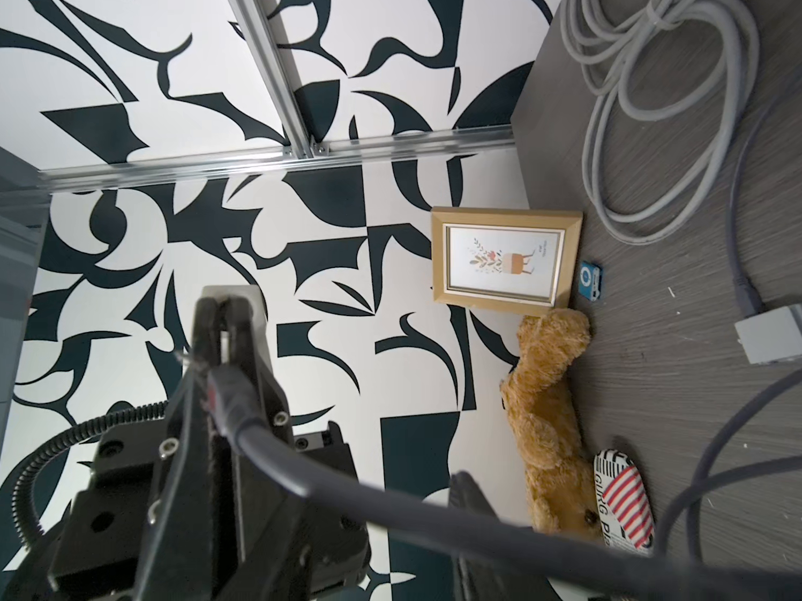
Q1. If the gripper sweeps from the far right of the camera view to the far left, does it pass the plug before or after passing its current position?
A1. before

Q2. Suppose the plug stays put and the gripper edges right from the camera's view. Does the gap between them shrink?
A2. yes

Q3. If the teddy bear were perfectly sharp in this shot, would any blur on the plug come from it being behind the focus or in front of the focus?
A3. in front of the focus

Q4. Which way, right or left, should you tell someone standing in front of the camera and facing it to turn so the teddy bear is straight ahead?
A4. left

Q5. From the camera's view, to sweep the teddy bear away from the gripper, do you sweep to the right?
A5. yes

